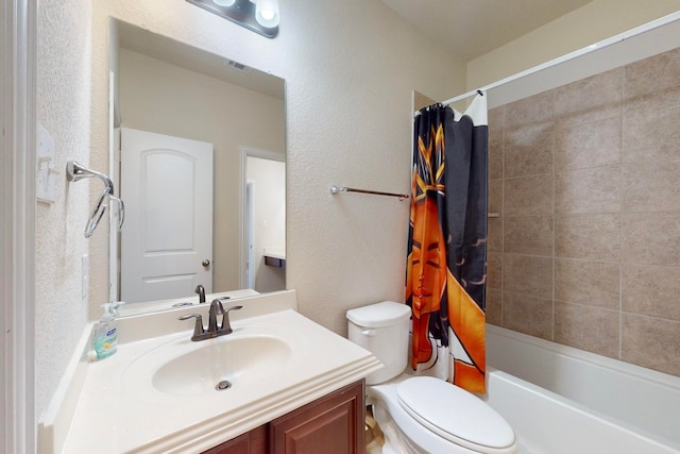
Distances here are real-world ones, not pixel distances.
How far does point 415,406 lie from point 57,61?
1.48 metres

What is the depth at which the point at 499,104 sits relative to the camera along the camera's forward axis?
2.08m

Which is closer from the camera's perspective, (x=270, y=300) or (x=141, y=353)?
(x=141, y=353)

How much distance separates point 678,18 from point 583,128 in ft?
2.44

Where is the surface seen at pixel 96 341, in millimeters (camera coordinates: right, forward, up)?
(-722, 809, -340)

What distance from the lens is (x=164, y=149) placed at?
1031mm

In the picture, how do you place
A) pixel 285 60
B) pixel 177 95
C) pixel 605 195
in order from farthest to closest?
pixel 605 195
pixel 285 60
pixel 177 95

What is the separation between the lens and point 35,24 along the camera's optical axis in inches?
14.1

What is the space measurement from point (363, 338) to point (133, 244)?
1.06 m

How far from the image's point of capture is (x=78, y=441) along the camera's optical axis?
520mm

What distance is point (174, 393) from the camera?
814mm

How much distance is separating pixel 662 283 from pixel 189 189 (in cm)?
235

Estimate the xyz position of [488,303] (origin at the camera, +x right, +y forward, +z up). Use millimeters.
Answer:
(1141, 2105, -589)

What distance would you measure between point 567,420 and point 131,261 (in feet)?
6.18

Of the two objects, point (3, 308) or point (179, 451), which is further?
point (179, 451)

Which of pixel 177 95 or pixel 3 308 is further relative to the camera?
pixel 177 95

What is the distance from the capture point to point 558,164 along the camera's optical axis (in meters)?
1.77

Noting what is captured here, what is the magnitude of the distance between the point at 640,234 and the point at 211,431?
2145 millimetres

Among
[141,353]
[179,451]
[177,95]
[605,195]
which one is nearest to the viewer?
[179,451]

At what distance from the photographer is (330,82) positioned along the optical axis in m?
1.41

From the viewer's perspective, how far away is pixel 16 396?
1.01 ft

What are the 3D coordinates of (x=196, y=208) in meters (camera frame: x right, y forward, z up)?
(-0.58, 1.11, 0.07)

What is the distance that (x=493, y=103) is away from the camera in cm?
212
